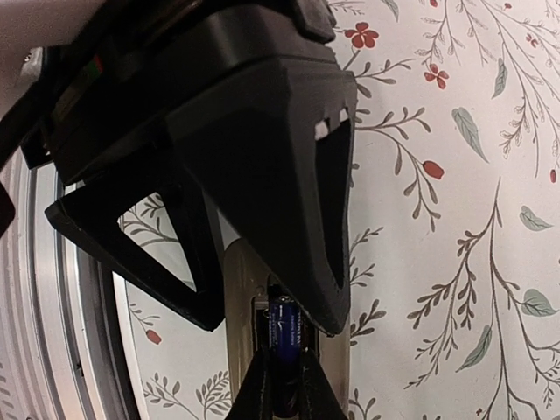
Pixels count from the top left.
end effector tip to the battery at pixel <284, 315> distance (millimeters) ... 20
